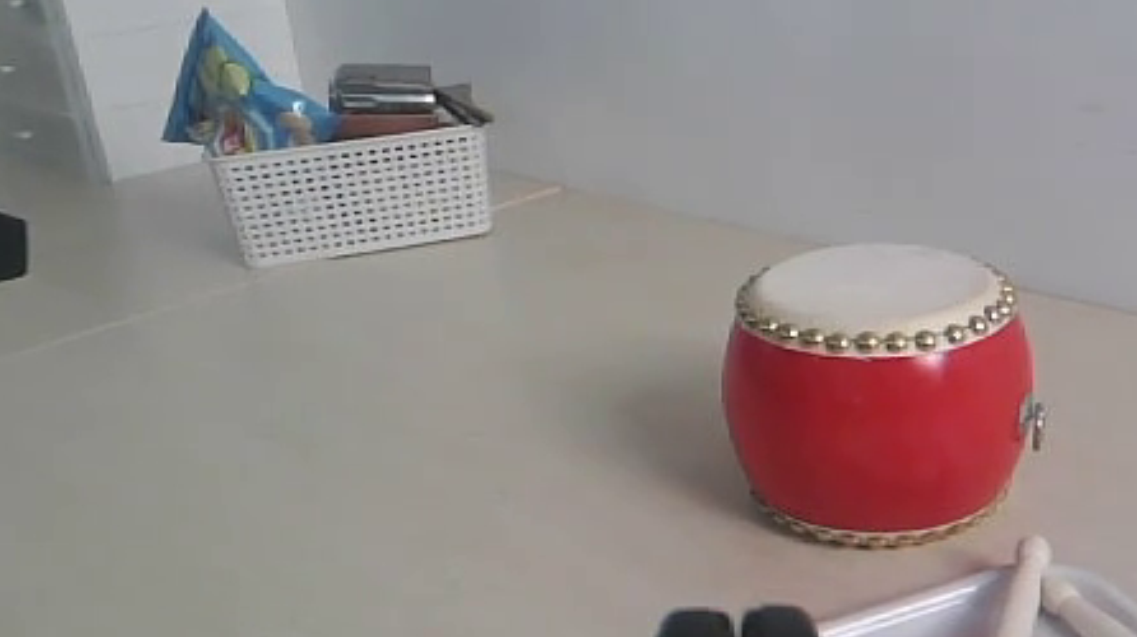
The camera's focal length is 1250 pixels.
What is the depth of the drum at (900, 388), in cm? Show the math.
Physical size ≈ 13.6 cm
Edges: (729, 429), (1032, 357)
Size in the image = √((1032 - 729)² + (429 - 357)²) = 311 px
Depth = focal length · physical size / size in the image = 1250 · 13.6 / 311 = 54.7 cm
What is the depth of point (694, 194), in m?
1.04
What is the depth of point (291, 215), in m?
1.00
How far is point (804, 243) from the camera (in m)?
0.96
